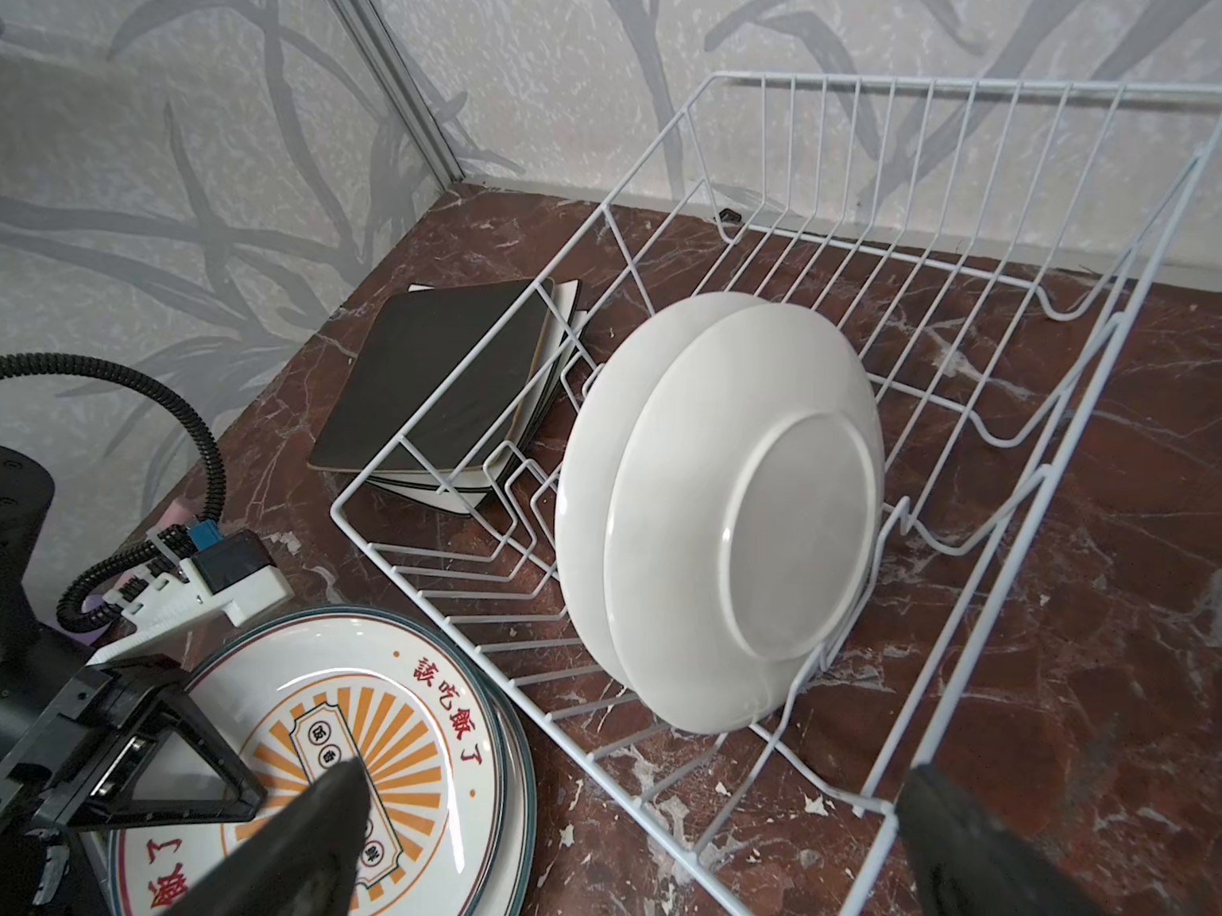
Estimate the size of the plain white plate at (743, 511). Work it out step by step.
True size: about 18.3 cm
Edge pixels: (704, 731), (781, 304)
Apparent size = sqrt((781 - 704)^2 + (731 - 304)^2) = 434 px
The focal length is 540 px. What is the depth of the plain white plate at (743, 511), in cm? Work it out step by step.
Distance from the camera = focal length * true size / apparent size = 540 * 18.3 / 434 = 22.8 cm
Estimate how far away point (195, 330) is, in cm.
63.1
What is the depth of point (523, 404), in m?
0.45
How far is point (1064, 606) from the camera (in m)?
0.30
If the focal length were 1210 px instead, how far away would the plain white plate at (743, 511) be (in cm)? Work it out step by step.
Distance from the camera = focal length * true size / apparent size = 1210 * 18.3 / 434 = 51.0 cm
